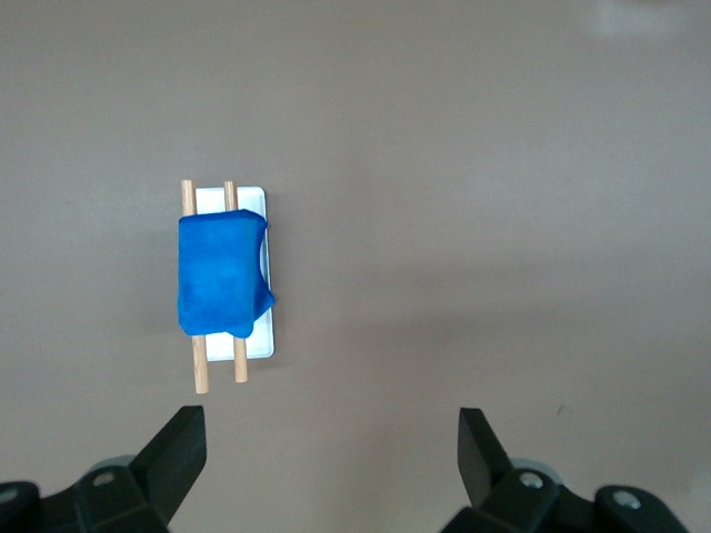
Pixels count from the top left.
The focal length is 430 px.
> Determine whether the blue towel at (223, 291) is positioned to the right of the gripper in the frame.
No.
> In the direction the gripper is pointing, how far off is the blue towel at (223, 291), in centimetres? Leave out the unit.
32.2
